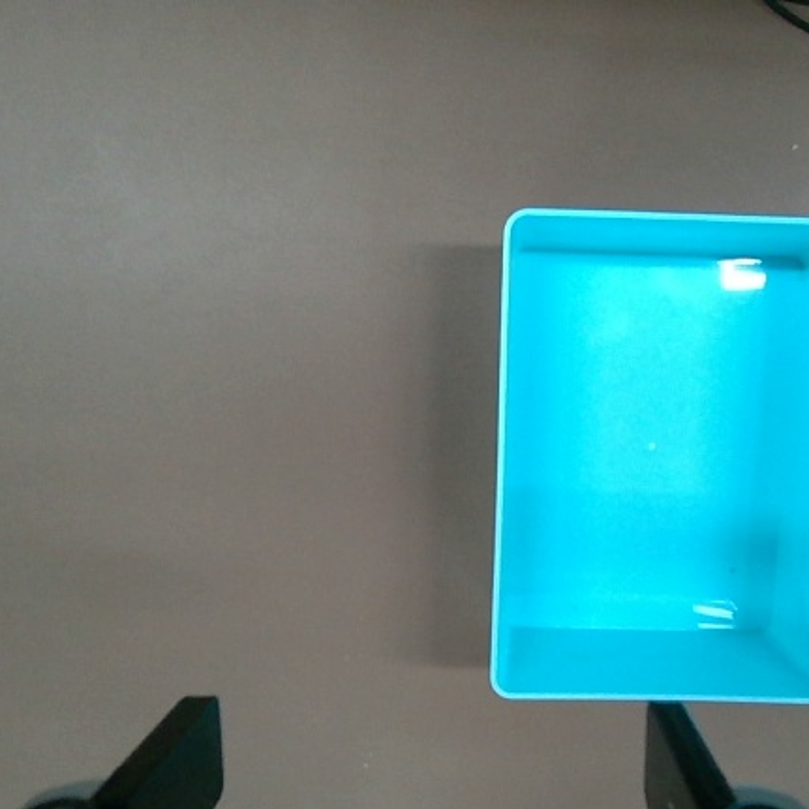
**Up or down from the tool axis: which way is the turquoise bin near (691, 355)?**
up

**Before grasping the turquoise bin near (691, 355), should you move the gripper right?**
yes

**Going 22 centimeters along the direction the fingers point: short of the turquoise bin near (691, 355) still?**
yes

